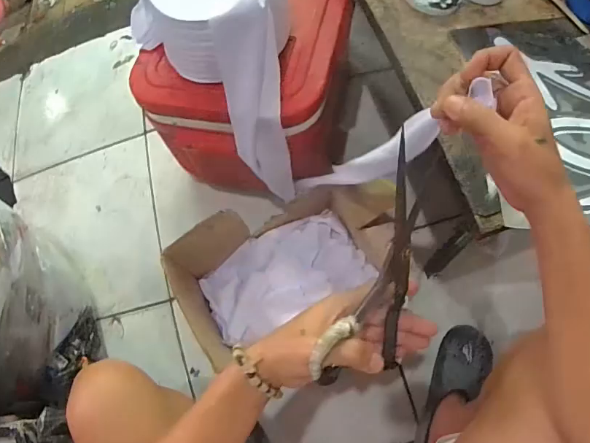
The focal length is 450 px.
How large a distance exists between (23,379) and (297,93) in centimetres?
67.4

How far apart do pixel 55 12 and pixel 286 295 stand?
125.7cm

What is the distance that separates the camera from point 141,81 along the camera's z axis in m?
0.66

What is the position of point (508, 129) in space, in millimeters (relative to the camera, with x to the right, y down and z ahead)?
(145, -63, 278)

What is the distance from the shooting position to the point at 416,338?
0.42 meters

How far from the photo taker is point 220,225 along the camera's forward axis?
25.91 inches

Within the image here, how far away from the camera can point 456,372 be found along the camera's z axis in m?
0.72

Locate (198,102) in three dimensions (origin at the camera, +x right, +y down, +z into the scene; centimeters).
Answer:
(-14.6, -17.6, 64.5)

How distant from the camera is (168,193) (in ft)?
3.16

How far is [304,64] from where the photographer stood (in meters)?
0.65

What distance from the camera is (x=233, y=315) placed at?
28.62 inches

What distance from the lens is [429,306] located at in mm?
829

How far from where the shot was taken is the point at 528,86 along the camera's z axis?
291 mm

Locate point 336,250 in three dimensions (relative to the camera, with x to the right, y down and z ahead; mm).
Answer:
(72, 50, 773)

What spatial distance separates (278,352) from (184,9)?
0.43m
